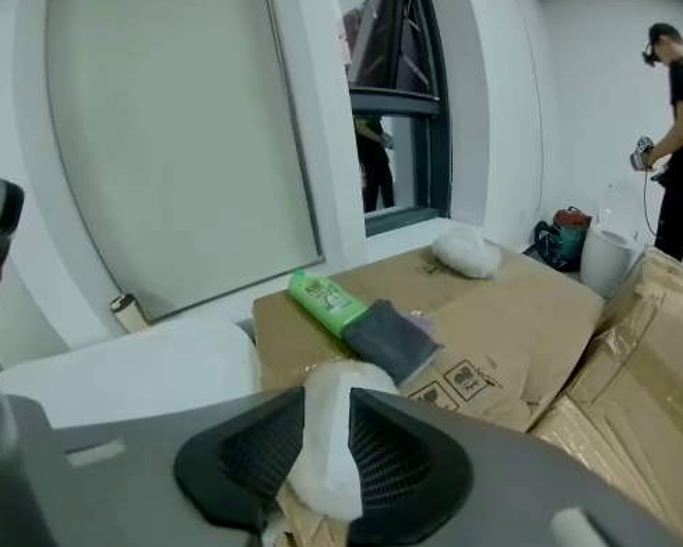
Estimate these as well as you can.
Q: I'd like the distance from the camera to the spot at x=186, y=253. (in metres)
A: 0.646
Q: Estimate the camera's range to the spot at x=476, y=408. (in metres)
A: 0.233
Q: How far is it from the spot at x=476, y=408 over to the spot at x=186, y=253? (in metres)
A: 0.890
